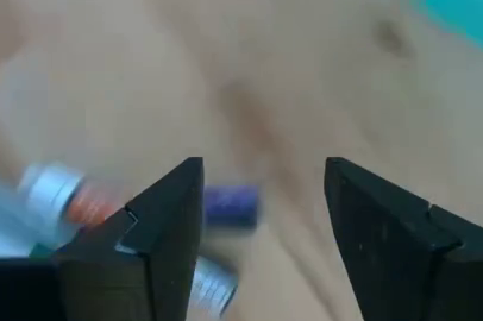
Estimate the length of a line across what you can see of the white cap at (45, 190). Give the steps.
Physical size ≈ 2.3 cm
Opposite edges: (33, 212), (60, 164)
Size in the image = sqrt((60 - 33)^2 + (212 - 164)^2) = 55 px
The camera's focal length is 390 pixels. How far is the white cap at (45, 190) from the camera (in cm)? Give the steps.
Distance from the camera = focal length * physical size / size in the image = 390 * 2.3 / 55 = 16.3 cm
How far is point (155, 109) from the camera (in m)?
0.170
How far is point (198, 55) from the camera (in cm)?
16.6
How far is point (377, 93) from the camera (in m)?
0.158
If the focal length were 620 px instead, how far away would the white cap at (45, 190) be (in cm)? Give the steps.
Distance from the camera = focal length * physical size / size in the image = 620 * 2.3 / 55 = 25.9 cm
